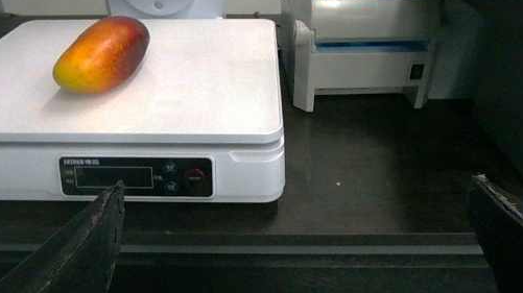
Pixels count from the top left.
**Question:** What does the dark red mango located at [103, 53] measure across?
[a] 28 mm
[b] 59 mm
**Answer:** [b]

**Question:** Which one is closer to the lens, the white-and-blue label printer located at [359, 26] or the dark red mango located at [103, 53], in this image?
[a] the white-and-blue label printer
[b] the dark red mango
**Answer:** [b]

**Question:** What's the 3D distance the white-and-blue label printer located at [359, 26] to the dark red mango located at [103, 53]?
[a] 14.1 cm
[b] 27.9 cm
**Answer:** [b]

